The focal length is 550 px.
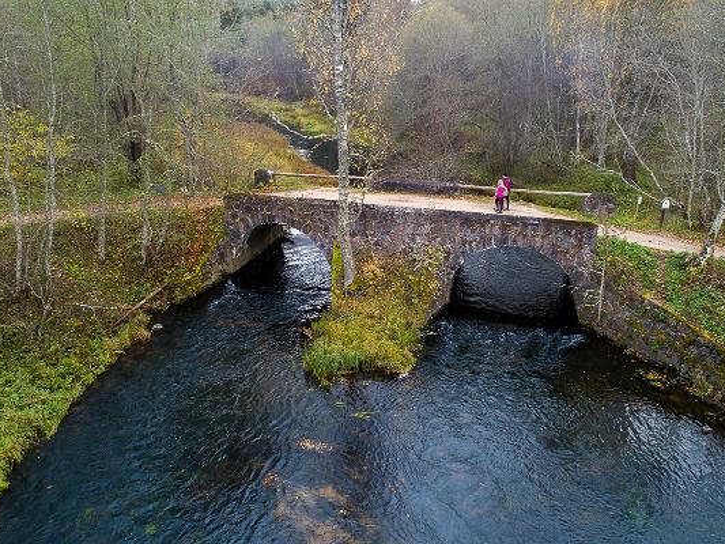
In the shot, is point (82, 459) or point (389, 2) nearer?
point (82, 459)

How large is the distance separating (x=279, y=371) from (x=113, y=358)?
22.3 ft

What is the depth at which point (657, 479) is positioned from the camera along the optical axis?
1654 centimetres

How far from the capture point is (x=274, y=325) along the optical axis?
86.5 ft

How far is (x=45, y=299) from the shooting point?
2286cm

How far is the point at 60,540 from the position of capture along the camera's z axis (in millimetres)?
14139

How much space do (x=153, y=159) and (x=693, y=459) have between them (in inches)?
1290

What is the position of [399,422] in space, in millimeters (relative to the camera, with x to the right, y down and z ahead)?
(1273, 5200, 19114)

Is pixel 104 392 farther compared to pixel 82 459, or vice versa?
pixel 104 392

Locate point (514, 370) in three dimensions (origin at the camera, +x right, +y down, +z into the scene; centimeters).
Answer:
(626, 405, 2258)

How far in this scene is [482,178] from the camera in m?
47.3

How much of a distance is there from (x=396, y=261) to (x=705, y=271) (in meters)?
13.6

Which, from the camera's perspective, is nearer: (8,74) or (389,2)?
(8,74)

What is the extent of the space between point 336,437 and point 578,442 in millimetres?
8024

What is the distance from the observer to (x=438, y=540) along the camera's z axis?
14.3 metres

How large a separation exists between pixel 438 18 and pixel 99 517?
48008 mm

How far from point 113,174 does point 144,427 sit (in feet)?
76.0

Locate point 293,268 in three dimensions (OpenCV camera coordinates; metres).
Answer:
(-4.29, -0.21, 34.37)

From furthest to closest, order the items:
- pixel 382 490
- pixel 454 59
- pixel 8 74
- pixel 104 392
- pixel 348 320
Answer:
pixel 454 59 → pixel 8 74 → pixel 348 320 → pixel 104 392 → pixel 382 490

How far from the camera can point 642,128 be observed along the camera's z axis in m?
41.7

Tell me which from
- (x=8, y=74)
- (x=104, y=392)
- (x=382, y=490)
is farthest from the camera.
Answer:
(x=8, y=74)

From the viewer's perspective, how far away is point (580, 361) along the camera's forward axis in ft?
76.0

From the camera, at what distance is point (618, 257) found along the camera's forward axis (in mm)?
24678
